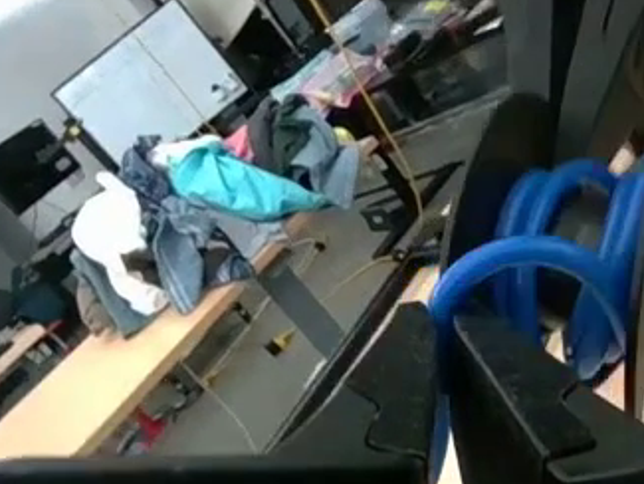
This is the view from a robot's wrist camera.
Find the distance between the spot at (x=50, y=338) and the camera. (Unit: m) 2.849m
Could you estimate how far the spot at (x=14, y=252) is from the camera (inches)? 132.8in
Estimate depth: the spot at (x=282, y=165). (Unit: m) 1.471m
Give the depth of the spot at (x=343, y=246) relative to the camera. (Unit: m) 3.287m
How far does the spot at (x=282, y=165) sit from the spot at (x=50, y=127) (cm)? 199.7cm
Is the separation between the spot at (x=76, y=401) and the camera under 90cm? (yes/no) No
